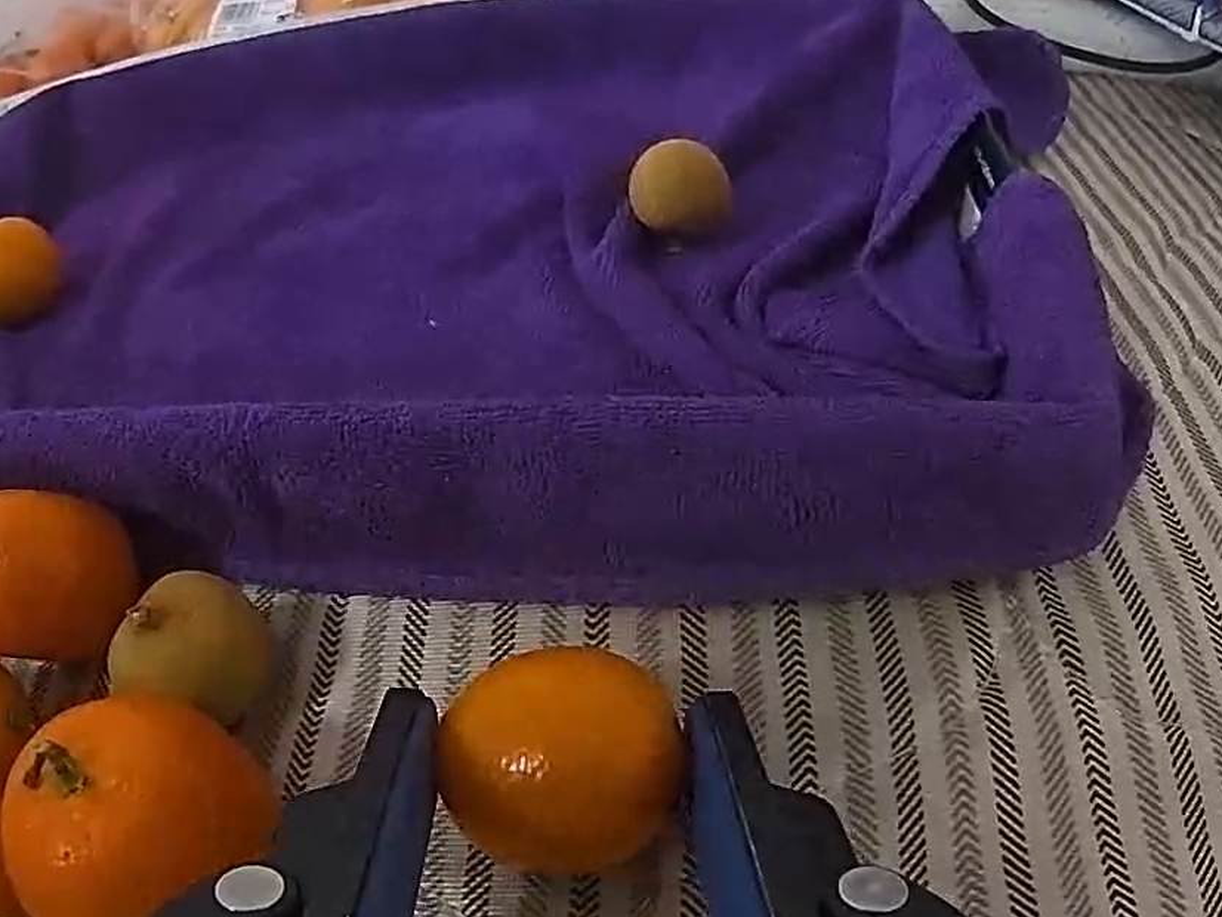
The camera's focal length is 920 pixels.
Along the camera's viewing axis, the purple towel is 21 centimetres out.
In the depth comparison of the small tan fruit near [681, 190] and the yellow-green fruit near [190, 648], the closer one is the yellow-green fruit.
